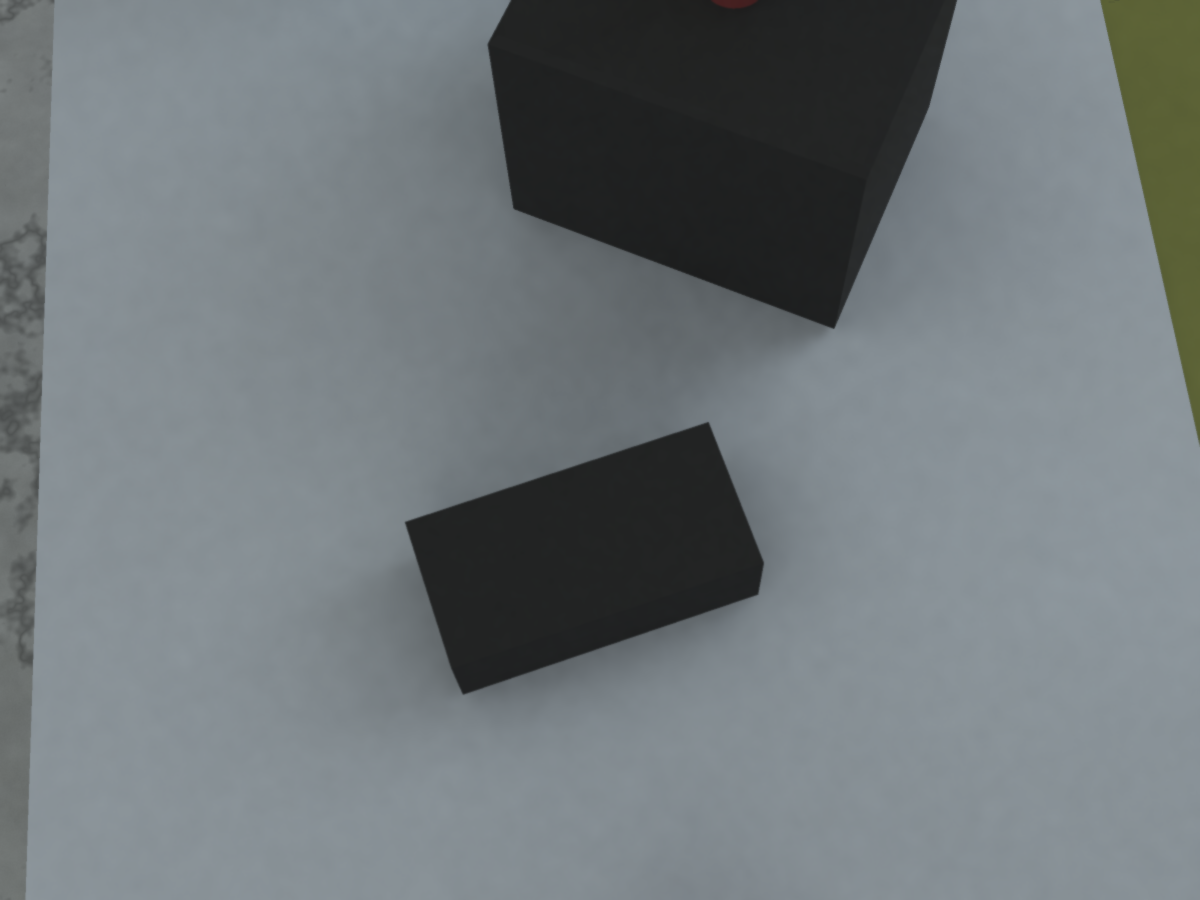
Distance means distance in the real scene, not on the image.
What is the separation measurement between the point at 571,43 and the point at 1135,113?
178 millimetres

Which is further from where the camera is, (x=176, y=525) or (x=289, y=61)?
(x=289, y=61)

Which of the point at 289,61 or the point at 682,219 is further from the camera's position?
the point at 289,61

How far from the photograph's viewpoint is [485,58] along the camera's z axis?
50.2cm

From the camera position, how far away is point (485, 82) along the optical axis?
0.500 m

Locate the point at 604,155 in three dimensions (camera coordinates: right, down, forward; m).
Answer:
(0.001, -0.072, 0.434)

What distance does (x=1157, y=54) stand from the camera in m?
0.499

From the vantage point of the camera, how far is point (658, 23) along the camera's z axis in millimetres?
408

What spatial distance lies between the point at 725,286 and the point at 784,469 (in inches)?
2.08

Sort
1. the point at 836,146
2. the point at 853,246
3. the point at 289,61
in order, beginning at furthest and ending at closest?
1. the point at 289,61
2. the point at 853,246
3. the point at 836,146

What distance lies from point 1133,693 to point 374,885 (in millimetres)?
189

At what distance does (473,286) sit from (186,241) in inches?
3.17

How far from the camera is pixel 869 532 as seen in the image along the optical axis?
448 millimetres

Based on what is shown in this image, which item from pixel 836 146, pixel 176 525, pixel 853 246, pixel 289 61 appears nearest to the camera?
pixel 836 146

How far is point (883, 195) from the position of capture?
454 mm

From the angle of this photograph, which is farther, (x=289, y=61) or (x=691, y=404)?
(x=289, y=61)

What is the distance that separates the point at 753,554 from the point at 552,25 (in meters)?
0.132

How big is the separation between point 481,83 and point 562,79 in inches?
3.74

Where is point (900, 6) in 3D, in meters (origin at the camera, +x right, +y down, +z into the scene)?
(0.069, -0.102, 0.407)

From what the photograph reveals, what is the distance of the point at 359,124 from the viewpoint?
1.627ft

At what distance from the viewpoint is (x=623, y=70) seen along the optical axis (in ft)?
1.323

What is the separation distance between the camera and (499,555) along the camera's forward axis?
42.1 centimetres

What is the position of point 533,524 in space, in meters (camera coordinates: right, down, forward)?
(-0.016, 0.018, 0.424)
